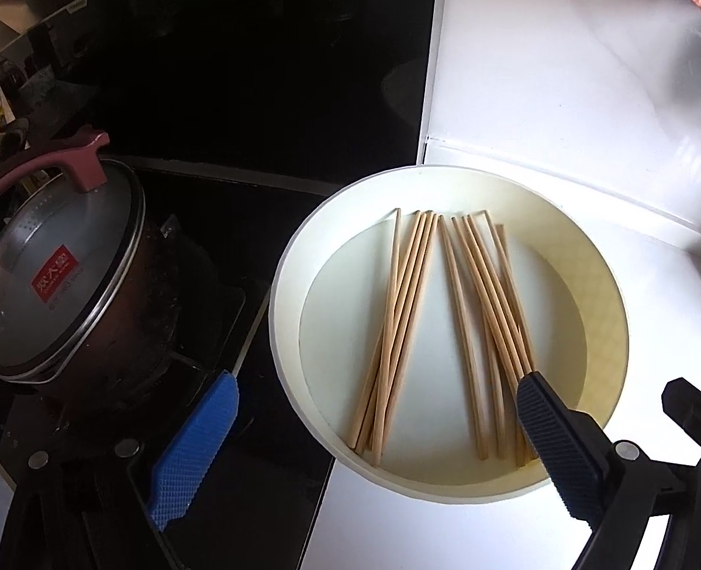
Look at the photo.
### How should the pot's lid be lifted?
Gently, by its handle

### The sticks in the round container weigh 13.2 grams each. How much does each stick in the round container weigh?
Each stick weighs 13.2 grams.

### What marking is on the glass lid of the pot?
A red label with pale writing

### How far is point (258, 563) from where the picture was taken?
21.4 centimeters.

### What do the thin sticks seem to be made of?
Wood or bamboo

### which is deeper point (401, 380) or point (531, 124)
Point (531, 124).

